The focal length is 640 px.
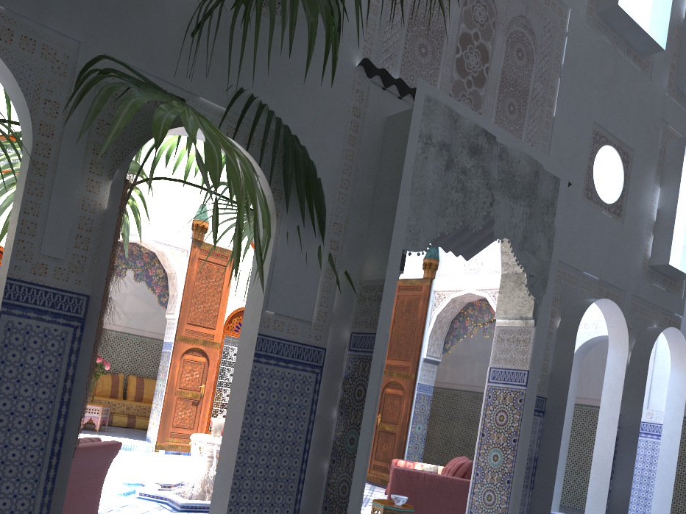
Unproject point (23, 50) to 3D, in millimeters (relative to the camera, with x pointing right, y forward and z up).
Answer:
(-1100, 2352, 700)

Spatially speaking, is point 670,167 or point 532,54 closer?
point 532,54

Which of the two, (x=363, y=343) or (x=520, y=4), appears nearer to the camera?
(x=363, y=343)

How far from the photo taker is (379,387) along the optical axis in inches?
113

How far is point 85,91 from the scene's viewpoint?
2.17 meters

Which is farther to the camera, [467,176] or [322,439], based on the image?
[467,176]

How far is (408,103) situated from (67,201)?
72.3 inches

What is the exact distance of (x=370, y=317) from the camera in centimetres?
307

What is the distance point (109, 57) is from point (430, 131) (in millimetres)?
1459

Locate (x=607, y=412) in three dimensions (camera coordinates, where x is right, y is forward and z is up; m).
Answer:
(1.86, 4.44, -1.09)

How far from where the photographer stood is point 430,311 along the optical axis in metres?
7.53

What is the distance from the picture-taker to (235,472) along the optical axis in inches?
106

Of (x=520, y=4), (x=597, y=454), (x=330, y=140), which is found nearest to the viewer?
(x=330, y=140)

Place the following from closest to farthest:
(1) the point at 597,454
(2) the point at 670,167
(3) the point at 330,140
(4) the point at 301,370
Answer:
(4) the point at 301,370 < (3) the point at 330,140 < (1) the point at 597,454 < (2) the point at 670,167

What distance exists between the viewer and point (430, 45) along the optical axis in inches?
142

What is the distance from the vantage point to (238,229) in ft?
7.18

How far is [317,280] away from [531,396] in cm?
144

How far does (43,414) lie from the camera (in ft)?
7.38

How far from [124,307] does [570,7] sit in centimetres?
719

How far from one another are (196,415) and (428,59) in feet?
17.3

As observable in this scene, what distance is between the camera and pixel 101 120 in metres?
2.50

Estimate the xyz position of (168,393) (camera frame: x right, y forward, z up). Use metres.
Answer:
(-2.01, 7.24, -1.55)

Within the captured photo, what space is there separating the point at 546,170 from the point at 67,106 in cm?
248
